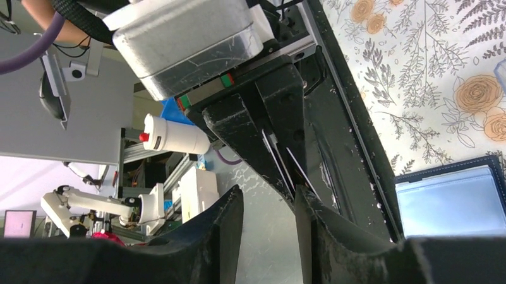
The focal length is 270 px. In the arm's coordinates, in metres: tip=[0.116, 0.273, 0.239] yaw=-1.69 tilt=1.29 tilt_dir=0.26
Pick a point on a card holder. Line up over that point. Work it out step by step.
Card holder: at (454, 202)
Going straight down, the gripper lands at: (442, 200)
Offset right in the image ≈ 0.010 m
Offset up in the image ≈ -0.002 m
Image right, in the arm's axes = (cos(yaw), sin(yaw)) = (cos(-1.69), sin(-1.69)) = (-0.119, -0.993)
Image up, in the arm's axes = (-sin(yaw), cos(yaw)) = (0.993, -0.119)
Move = offset right × image right + offset up × image up = 0.010 × (-0.119, -0.993) + (-0.002) × (0.993, -0.119) = (-0.003, -0.010) m
New position = tip + move = (0.116, 0.273) + (-0.003, -0.010) = (0.113, 0.263) m
Distance to move = √((-0.003)² + (-0.010)²) = 0.010 m
Lined up before the move (within 0.02 m)? 0.010 < 0.02, so yes
